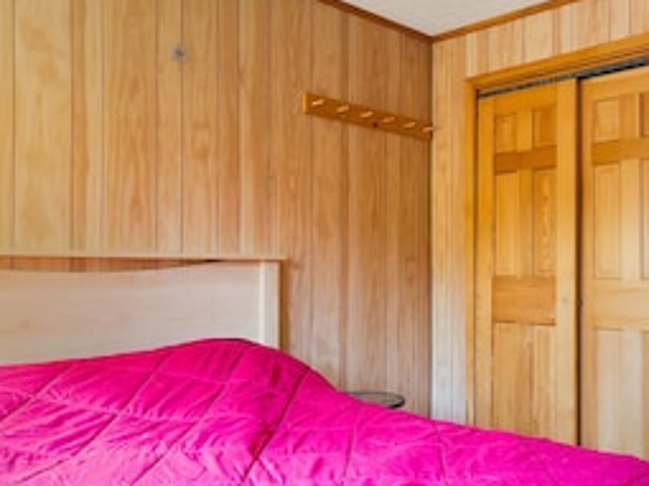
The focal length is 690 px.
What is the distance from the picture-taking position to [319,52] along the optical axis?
341 centimetres

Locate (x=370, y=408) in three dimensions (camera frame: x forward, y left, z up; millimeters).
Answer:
(2303, -167, -561)

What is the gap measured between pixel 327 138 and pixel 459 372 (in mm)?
1457

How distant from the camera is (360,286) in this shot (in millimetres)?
3529

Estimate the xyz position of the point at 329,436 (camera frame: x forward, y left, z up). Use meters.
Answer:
(2.02, -0.03, -0.57)

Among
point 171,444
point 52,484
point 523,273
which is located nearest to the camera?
point 52,484

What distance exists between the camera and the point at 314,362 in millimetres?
3311

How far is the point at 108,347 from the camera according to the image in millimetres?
2692

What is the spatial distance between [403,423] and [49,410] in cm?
101

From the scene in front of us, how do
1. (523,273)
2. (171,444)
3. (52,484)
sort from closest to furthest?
(52,484), (171,444), (523,273)

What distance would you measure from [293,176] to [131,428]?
152 centimetres

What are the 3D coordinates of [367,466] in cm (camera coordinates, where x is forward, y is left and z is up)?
(170, -12, -56)

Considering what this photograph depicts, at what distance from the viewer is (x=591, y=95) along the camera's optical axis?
3218 millimetres

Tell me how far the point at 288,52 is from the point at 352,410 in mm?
1768

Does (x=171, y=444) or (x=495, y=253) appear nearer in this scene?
(x=171, y=444)

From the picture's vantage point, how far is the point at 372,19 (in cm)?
366

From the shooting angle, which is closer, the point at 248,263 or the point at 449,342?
the point at 248,263

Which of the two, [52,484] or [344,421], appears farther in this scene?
[344,421]

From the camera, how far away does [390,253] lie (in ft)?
12.1

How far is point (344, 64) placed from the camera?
3522mm

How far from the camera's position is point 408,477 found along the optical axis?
1.59 meters

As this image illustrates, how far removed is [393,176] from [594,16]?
130cm

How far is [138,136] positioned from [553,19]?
2.06m
